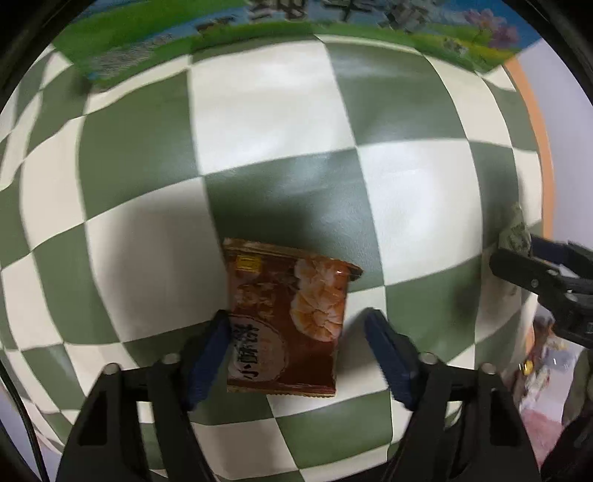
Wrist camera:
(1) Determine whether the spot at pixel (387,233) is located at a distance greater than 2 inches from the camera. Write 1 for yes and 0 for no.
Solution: 1
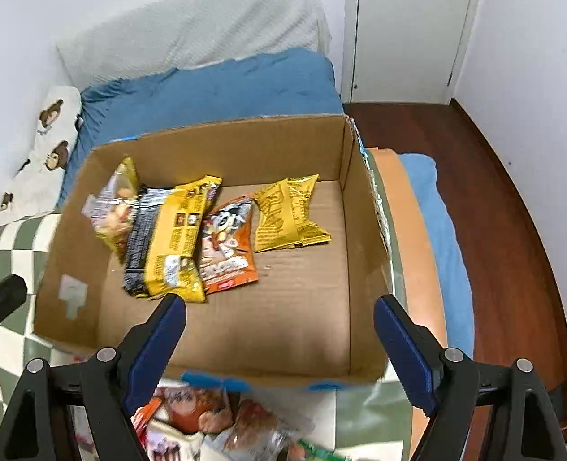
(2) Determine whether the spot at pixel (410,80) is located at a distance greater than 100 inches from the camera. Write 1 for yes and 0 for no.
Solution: 0
